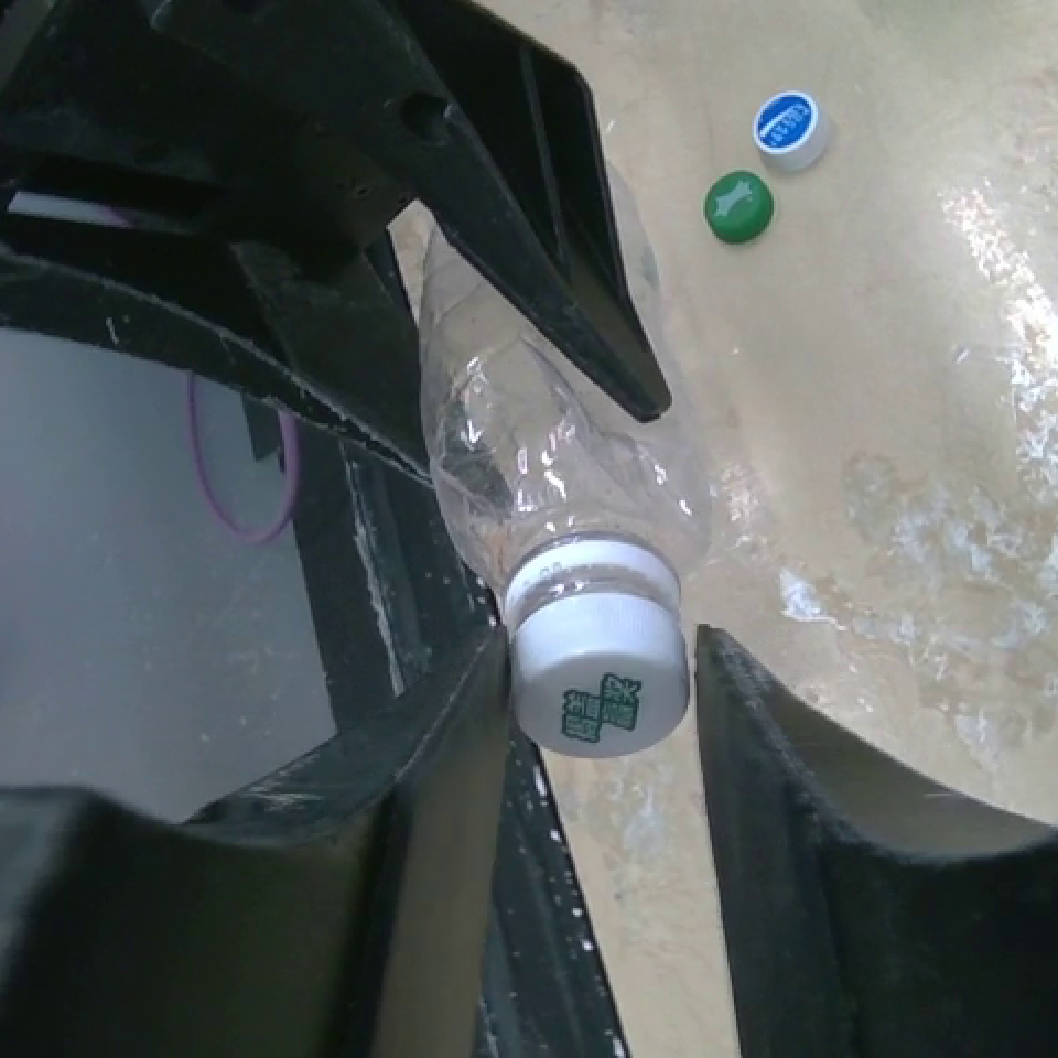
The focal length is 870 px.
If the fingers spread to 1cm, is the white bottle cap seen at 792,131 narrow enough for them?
No.
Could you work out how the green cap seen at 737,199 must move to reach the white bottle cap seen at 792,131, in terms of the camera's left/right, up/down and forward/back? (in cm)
right by 2.2, up by 2.6, back by 1.0
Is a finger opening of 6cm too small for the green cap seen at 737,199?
No.
